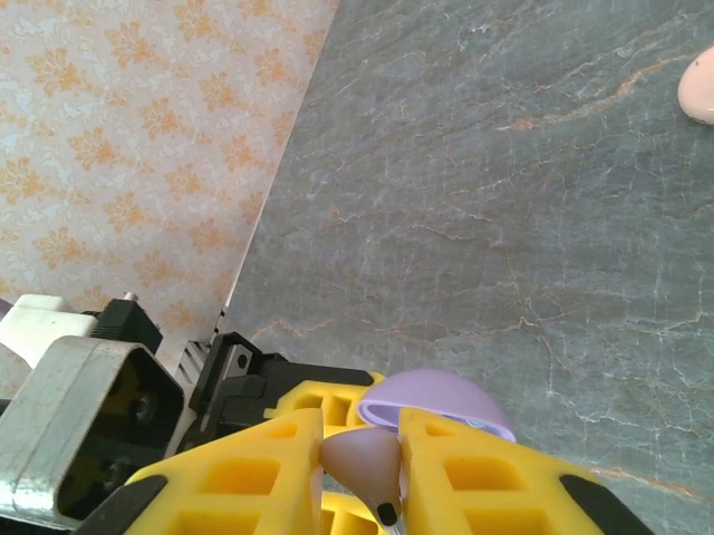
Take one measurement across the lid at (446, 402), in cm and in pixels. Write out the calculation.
Real span: about 4.0 cm
Endpoints: (362, 396), (499, 407)
Span in the image = sqrt((499 - 362)^2 + (407 - 396)^2) = 137 px
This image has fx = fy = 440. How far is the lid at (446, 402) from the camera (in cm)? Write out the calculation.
Depth = focal length * real span / span in the image = 440 * 4.0 / 137 = 12.8 cm
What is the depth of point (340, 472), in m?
0.084
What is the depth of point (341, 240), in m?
0.498
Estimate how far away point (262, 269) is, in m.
0.613
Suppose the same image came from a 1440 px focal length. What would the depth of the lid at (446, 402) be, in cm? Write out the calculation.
Depth = focal length * real span / span in the image = 1440 * 4.0 / 137 = 42.0 cm
